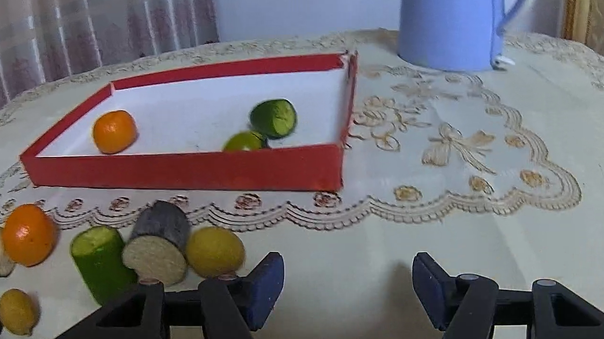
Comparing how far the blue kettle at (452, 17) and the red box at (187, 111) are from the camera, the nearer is the red box.
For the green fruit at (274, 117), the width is four centimetres.
